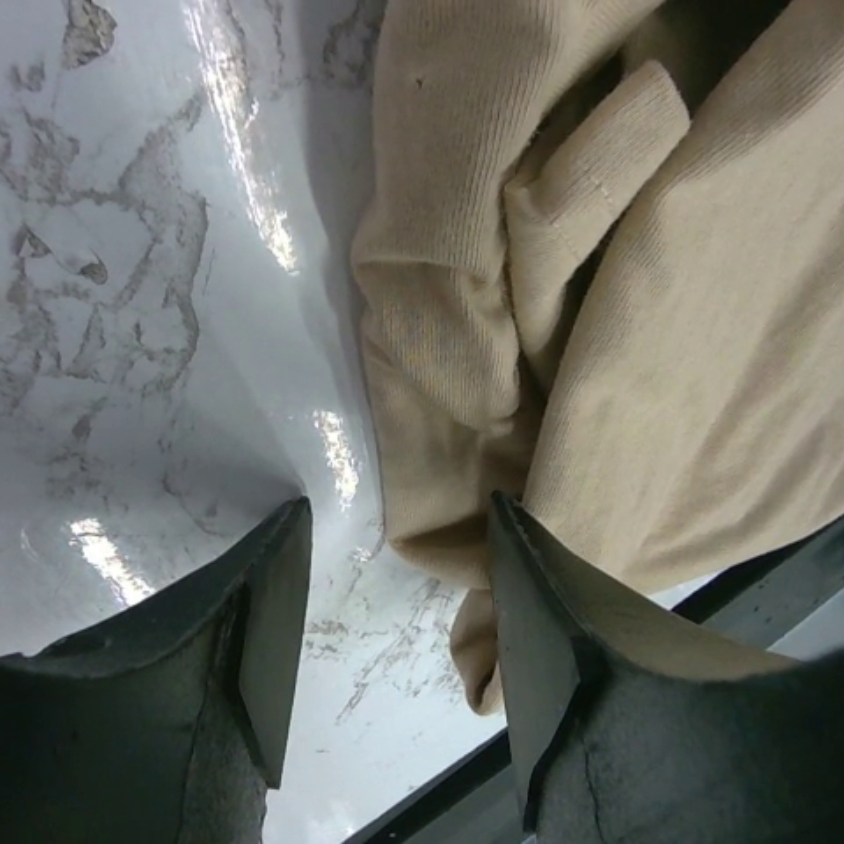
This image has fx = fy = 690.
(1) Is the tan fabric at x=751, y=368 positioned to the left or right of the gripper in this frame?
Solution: Right, that's it.
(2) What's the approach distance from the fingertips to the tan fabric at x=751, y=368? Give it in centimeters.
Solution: That'd be 4.3 centimeters.
